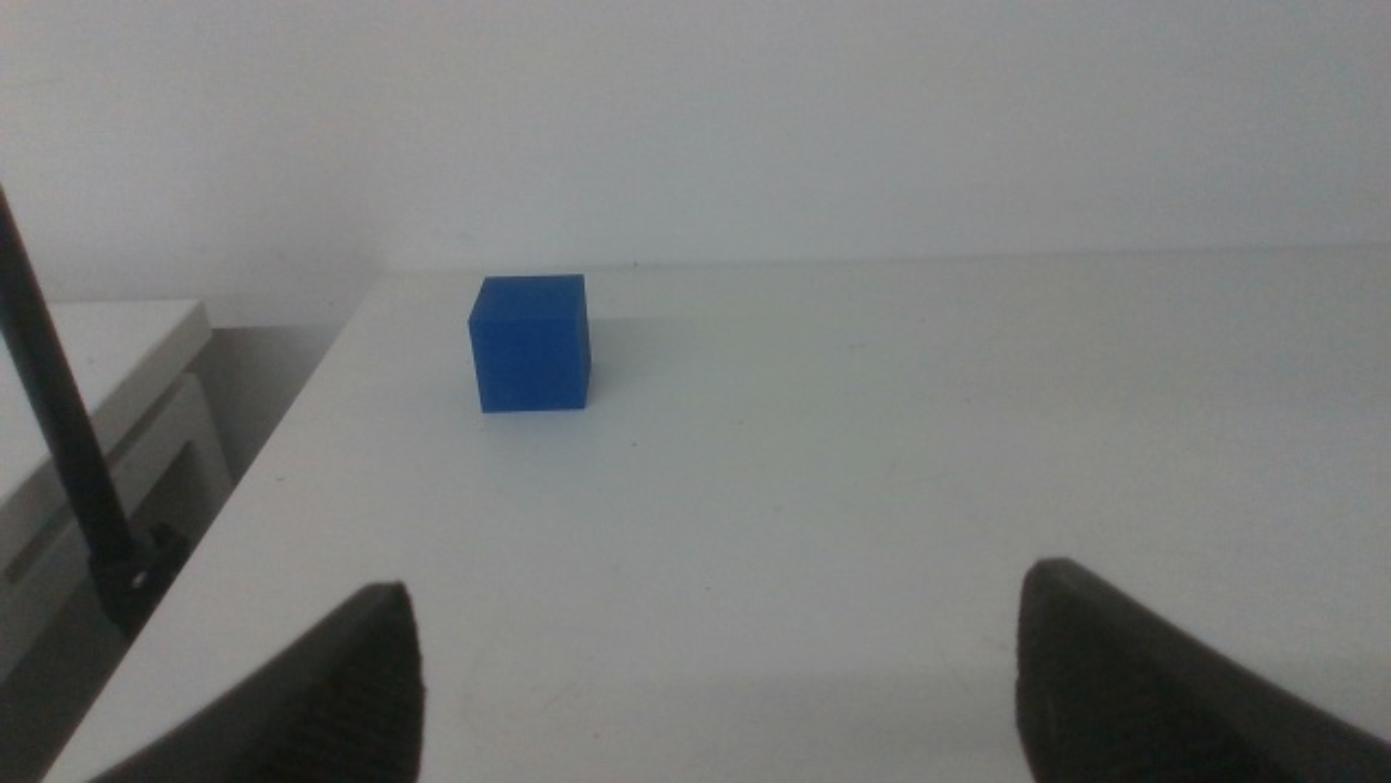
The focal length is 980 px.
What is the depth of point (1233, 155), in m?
0.614
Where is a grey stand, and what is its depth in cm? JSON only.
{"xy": [88, 457], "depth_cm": 45.5}
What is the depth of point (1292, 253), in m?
0.632
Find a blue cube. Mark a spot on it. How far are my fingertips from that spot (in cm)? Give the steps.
Where the fingertips would meet: at (737, 632), depth ≈ 11.9 cm
Blue cube: at (531, 342), depth ≈ 47.2 cm
Forward = object depth - fingertip depth = 47.2 - 11.9 = 35.3 cm
Right of the fingertips ≈ -8.8 cm
Down from the fingertips ≈ -5.4 cm
Straight-line distance = sqrt(forward^2 + right^2 + down^2) = sqrt(35.3^2 + (-8.8)^2 + (-5.4)^2) = 36.8 cm
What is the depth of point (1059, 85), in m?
0.596
